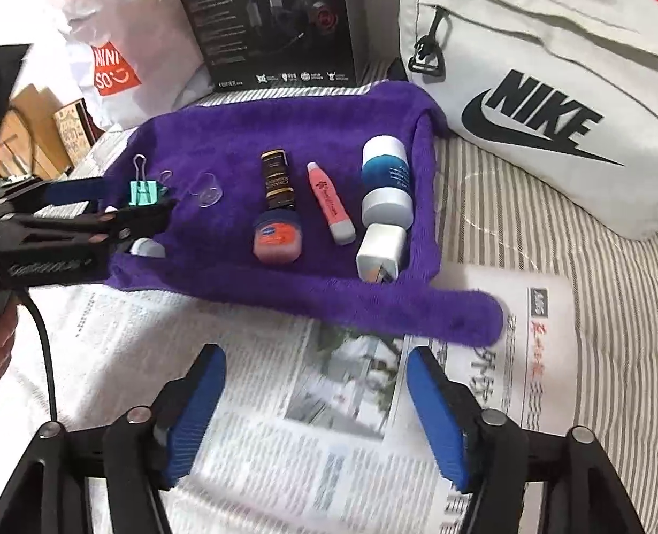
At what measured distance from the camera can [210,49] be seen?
0.353 metres

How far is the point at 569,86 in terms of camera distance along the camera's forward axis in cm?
16.7

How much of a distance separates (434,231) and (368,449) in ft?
0.446

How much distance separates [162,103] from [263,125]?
19.9cm

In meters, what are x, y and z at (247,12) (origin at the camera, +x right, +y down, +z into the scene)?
(-0.094, -0.304, 0.297)

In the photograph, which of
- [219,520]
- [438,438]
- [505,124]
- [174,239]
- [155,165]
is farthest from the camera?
[155,165]

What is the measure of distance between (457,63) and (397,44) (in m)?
0.205

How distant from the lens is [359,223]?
24.5 cm

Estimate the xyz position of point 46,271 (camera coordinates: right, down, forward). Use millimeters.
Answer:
(-125, 2, 106)

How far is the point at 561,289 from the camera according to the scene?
0.603 ft

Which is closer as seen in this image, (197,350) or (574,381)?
(574,381)

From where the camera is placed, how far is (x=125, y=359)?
21.6 cm

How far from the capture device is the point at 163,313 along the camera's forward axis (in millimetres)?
235

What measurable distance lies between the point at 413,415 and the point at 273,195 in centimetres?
19.3

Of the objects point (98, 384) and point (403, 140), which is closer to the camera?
point (98, 384)

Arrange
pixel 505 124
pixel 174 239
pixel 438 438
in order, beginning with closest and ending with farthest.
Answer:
1. pixel 438 438
2. pixel 505 124
3. pixel 174 239

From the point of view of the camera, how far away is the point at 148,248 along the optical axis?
24.0 centimetres

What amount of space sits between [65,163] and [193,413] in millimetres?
1016

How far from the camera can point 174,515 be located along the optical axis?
146 millimetres

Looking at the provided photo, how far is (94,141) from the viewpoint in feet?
2.154

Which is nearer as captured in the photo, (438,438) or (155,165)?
(438,438)

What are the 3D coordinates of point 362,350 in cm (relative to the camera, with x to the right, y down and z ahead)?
(2.1, 5.2, 20.0)

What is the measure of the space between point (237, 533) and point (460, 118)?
355 millimetres
